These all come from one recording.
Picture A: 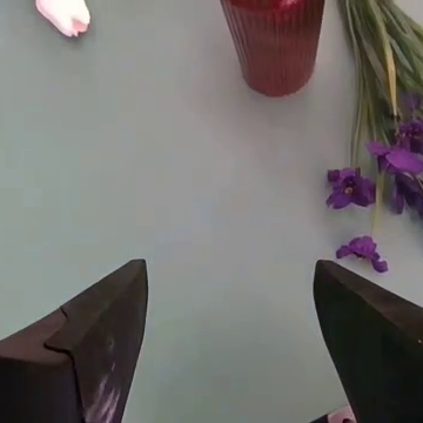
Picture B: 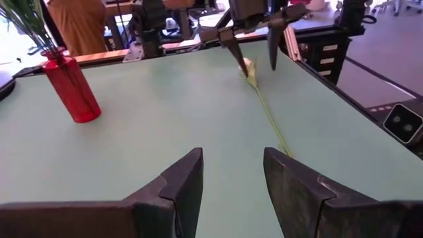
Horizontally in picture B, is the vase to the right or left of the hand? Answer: left
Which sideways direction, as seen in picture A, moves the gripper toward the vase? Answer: right
